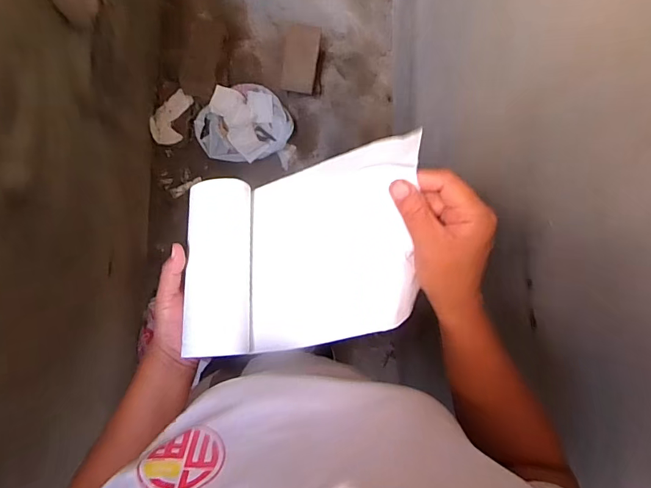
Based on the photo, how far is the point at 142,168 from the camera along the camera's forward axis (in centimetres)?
140.2

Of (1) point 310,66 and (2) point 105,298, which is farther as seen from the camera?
(1) point 310,66

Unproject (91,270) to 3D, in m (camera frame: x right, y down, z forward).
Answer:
(-0.607, 0.069, 1.046)

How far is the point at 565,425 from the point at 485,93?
24.66 inches

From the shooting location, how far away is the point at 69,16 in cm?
84.9

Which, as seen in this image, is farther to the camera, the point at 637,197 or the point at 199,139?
the point at 199,139

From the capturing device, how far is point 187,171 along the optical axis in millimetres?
1525

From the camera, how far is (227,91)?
1473 mm

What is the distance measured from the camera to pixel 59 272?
893 mm

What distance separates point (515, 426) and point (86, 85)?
3.695 feet

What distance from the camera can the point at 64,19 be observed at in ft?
2.854

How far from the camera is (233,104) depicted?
146.0 centimetres

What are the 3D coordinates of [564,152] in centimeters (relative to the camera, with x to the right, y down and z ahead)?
(32.1, -12.4, 56.7)

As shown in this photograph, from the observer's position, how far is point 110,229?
1150 mm

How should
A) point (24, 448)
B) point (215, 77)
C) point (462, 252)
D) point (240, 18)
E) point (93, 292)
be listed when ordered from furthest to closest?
point (240, 18) > point (215, 77) > point (93, 292) > point (24, 448) > point (462, 252)

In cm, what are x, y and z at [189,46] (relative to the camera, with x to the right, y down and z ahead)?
(-47.2, -68.2, 140.7)

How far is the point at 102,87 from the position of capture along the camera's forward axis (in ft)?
3.596

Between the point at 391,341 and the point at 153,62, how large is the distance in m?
1.347

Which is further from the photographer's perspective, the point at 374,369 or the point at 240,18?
the point at 240,18

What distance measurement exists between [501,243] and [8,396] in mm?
922

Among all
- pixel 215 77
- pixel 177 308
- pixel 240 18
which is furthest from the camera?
pixel 240 18

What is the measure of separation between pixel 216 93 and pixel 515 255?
3.932 ft

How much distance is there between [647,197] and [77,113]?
1.092m
